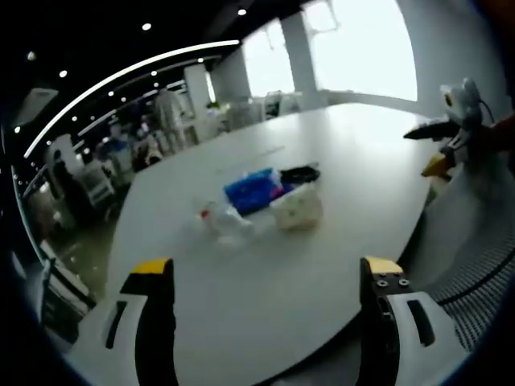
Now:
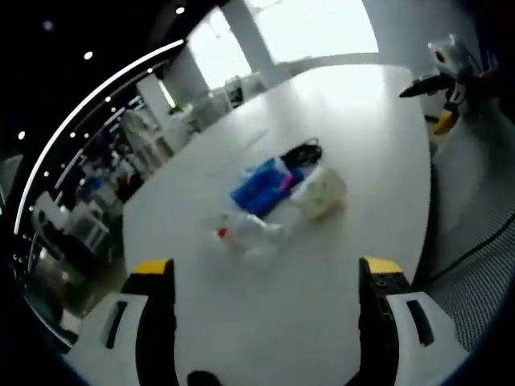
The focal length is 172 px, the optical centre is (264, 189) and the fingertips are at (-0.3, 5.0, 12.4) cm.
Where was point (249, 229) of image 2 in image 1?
[226, 219]
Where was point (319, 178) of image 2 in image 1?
[298, 194]
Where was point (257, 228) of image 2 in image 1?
[233, 220]
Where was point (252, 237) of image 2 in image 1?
[227, 226]
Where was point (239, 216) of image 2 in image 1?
[221, 206]
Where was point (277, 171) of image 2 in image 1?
[271, 181]
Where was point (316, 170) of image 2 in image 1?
[300, 188]
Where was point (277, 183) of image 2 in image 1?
[267, 191]
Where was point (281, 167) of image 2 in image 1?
[276, 179]
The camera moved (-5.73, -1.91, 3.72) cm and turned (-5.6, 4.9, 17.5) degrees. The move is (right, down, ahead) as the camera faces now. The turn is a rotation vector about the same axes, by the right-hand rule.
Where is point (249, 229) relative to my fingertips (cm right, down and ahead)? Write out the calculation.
Match in image 1: (226, 219)
Lens distortion: small
Corrected for the turn = (226, 219) rotated by (5.6, -4.9, -17.5) degrees = (220, 215)
Shift in x = 220 - 249 = -29 px
Pixels from centre = 220 - 264 = -44 px
Depth = (focal length * move right - pixels from centre * move ahead) / shift = (172 * (-5.73) - (-44) * 3.72) / (-29) = (-985.56 - (-163.68)) / (-29) = -821.88 / (-29) = 28.3 cm
Right of the camera ~ -2.6 cm
Down from the camera ~ 6.8 cm
Offset = (right, down, depth) - fingertips = (-2.6, 6.8, 28.3) - (-0.3, 5.0, 12.4) = (-2.3, 1.8, 15.9) cm
If I closed now, would that point be between the fingertips? no
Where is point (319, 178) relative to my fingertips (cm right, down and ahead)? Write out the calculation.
Match in image 1: (298, 194)
Lens distortion: small
Corrected for the turn = (298, 194) rotated by (5.6, -4.9, -17.5) degrees = (281, 169)
Shift in x = 281 - 319 = -38 px
Pixels from centre = 281 - 264 = 17 px
Depth = (focal length * move right - pixels from centre * move ahead) / shift = (172 * (-5.73) - 17 * 3.72) / (-38) = (-985.56 - 63.24) / (-38) = -1048.8 / (-38) = 27.6 cm
Right of the camera ~ 9.1 cm
Down from the camera ~ -1.9 cm
Offset = (right, down, depth) - fingertips = (9.1, -1.9, 27.6) - (-0.3, 5.0, 12.4) = (9.4, -6.9, 15.2) cm
If I closed now, would that point be between the fingertips? no
